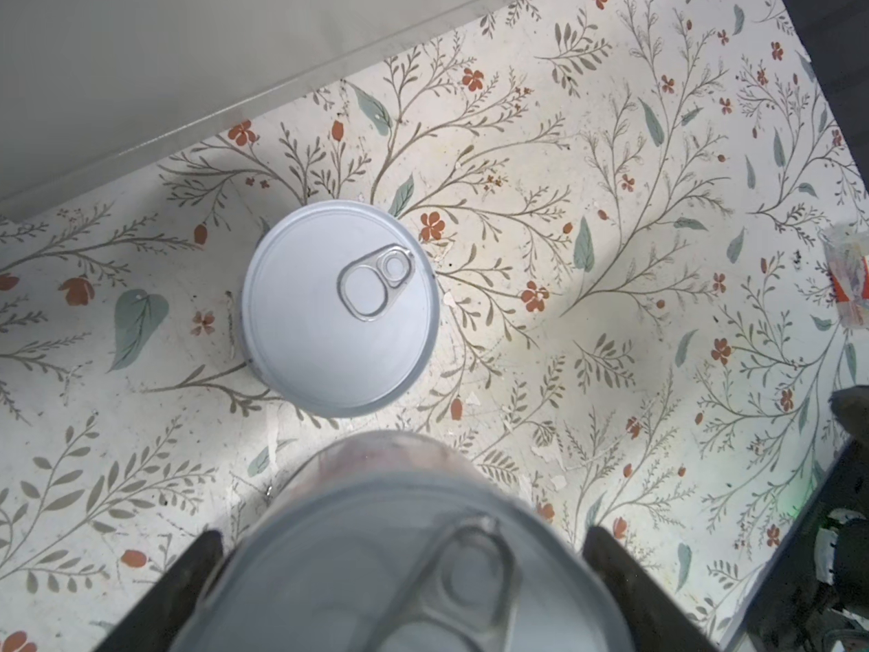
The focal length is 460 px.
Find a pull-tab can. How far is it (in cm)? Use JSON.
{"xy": [342, 294], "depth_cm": 17.1}
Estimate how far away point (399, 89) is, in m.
0.256
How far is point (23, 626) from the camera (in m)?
0.174
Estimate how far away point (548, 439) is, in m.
0.270
